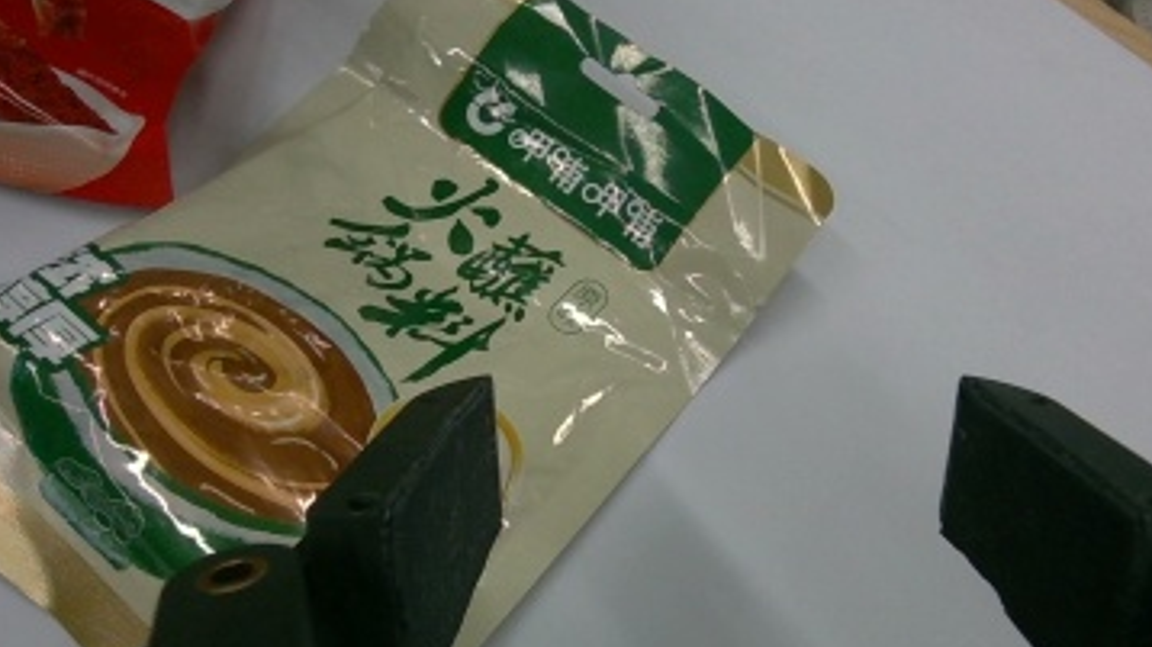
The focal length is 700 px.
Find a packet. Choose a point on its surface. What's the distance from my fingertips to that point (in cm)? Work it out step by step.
Where the fingertips would meet: at (720, 416), depth ≈ 11.2 cm
Packet: at (477, 223), depth ≈ 17.2 cm
Ahead = object depth - fingertip depth = 17.2 - 11.2 = 6.0 cm
Right of the fingertips ≈ -5.5 cm
Down from the fingertips ≈ -4.4 cm
Distance = √(ahead² + right² + down²) = √(6.0² + (-5.5)² + (-4.4)²) = 9.3 cm
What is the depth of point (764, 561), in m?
0.149
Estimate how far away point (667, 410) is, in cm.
16.2
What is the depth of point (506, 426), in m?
0.145
